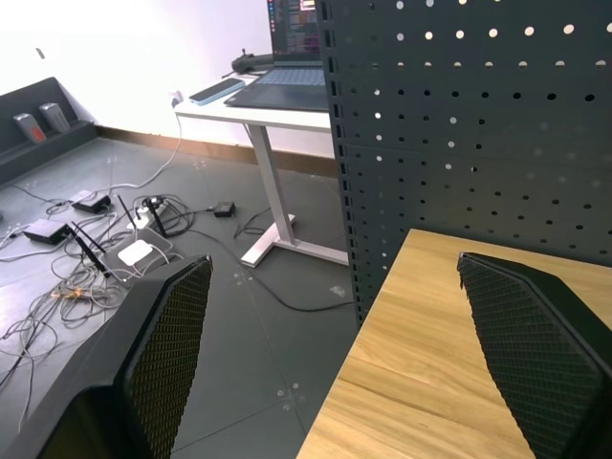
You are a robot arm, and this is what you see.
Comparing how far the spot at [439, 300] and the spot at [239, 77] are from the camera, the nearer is the spot at [439, 300].
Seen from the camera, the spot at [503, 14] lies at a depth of 27.3 cm.
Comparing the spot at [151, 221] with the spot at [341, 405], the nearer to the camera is the spot at [341, 405].
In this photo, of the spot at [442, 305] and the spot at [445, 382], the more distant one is the spot at [442, 305].
